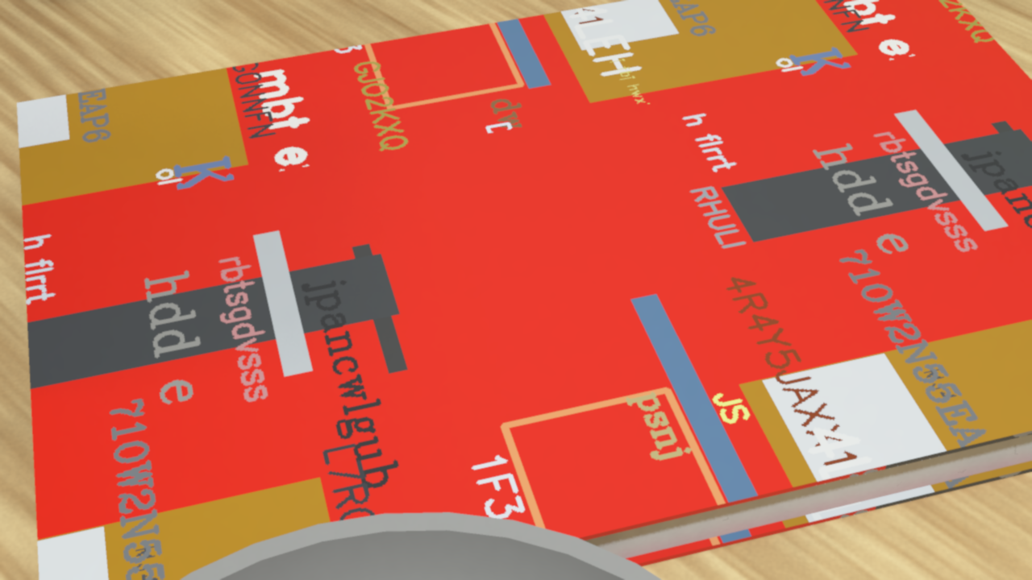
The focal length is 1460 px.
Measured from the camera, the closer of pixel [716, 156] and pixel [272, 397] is pixel [272, 397].
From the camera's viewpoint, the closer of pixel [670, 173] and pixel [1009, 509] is pixel [1009, 509].
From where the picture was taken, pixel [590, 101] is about 30.0 centimeters away.
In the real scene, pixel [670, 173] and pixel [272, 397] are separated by 9.1 centimeters, point to point.
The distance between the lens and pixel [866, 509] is 23.7 centimeters.
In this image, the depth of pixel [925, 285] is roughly 25.9 centimeters.
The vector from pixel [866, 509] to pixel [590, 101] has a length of 10.6 centimeters.
